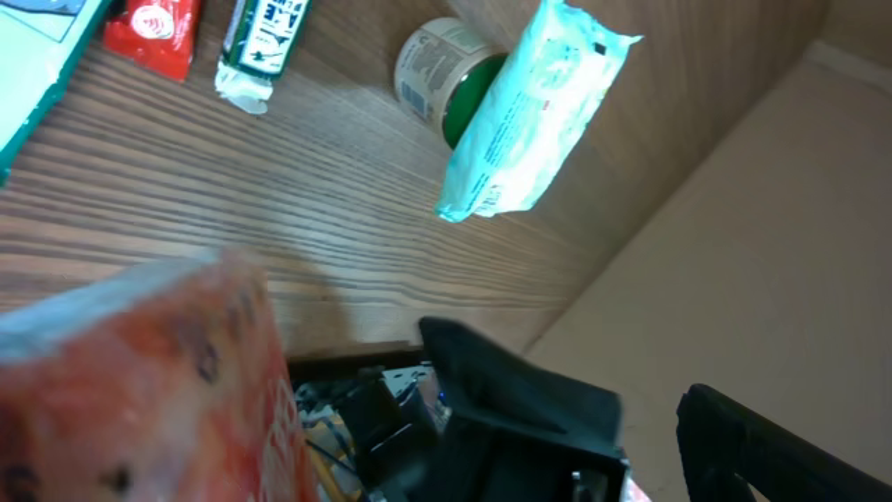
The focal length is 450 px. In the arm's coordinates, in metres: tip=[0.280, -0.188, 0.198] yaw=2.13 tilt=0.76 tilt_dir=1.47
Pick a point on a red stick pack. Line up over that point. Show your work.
Red stick pack: pixel (149, 34)
Spot straight below the gripper: (176, 44)
Gap right in the image ≈ -0.008 m
Gap up in the image ≈ 0.006 m
Image right, in the arm's axes = (cos(yaw), sin(yaw)) = (cos(2.13), sin(2.13)) = (-0.531, 0.848)
Image up, in the arm's axes = (-sin(yaw), cos(yaw)) = (-0.848, -0.531)
Move = gap right × image right + gap up × image up = -0.008 × (-0.531, 0.848) + 0.006 × (-0.848, -0.531) = (-0.001, -0.010) m
New position = tip + move = (0.280, -0.188) + (-0.001, -0.010) = (0.279, -0.198) m
Distance to move = √((-0.001)² + (-0.010)²) = 0.010 m
Lined up already (within 0.02 m)? 0.010 < 0.02, so yes
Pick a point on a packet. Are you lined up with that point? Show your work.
Packet: pixel (565, 62)
Spot straight below the gripper: (176, 44)
Gap right in the image ≈ 0.145 m
Gap up in the image ≈ -0.013 m
Image right, in the arm's axes = (cos(yaw), sin(yaw)) = (cos(2.13), sin(2.13)) = (-0.531, 0.848)
Image up, in the arm's axes = (-sin(yaw), cos(yaw)) = (-0.848, -0.531)
Move = gap right × image right + gap up × image up = 0.145 × (-0.531, 0.848) + (-0.013) × (-0.848, -0.531) = (-0.066, 0.130) m
New position = tip + move = (0.280, -0.188) + (-0.066, 0.130) = (0.214, -0.058) m
Distance to move = √((-0.066)² + 0.130²) = 0.146 m
Lined up (within 0.02 m)? 0.146 ≥ 0.02, so no
